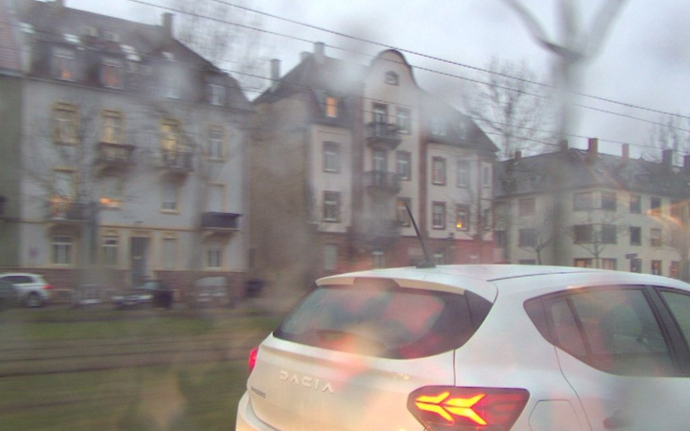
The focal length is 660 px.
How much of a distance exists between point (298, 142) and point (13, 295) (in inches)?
1025

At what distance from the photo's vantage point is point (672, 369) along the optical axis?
3.44 meters

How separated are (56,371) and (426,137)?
48717mm

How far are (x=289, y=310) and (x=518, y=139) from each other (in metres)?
25.3

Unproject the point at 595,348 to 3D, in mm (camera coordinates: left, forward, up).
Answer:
(-1022, 2945, -539)

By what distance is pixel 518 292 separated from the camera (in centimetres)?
290

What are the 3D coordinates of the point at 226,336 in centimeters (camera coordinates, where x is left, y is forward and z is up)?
(47, 255, -46)

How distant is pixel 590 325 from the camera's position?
10.3 ft

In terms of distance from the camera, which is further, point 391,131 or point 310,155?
point 391,131

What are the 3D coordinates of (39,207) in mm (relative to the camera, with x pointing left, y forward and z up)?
(16869, 34539, 516)

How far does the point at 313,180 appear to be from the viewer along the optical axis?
4715 cm

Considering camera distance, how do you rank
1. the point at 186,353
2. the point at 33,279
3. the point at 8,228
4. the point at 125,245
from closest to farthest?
the point at 186,353 → the point at 33,279 → the point at 8,228 → the point at 125,245

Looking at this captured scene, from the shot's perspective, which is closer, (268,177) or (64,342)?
(64,342)

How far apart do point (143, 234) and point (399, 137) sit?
21875 mm

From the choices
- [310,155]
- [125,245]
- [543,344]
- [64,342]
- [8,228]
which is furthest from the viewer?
[310,155]

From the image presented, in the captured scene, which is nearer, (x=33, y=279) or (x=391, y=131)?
(x=33, y=279)

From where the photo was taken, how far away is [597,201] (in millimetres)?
69142

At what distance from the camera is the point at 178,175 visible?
40.2m

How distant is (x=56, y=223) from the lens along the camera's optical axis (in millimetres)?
35260

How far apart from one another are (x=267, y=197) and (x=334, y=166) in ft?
19.4

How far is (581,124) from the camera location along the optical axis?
9218 millimetres

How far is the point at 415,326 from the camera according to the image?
2.46 metres

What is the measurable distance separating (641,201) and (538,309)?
77.0 m
